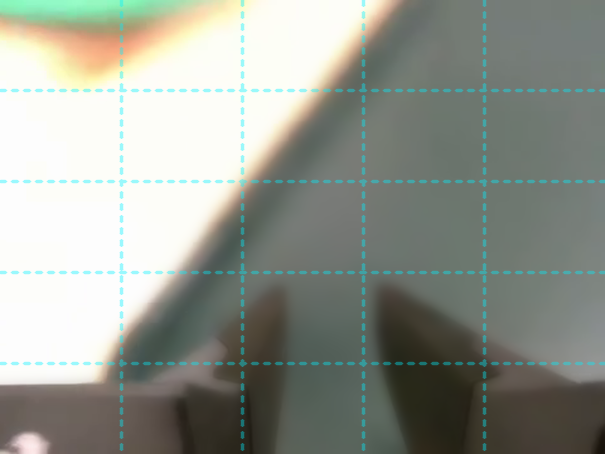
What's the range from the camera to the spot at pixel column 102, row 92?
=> Approximately 0.201m.
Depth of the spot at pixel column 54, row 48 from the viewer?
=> Approximately 0.202m.
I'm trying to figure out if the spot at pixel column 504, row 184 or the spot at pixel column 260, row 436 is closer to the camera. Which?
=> The spot at pixel column 260, row 436.
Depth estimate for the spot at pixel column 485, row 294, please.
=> Approximately 0.206m.
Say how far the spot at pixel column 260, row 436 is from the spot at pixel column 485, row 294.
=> Approximately 0.170m.
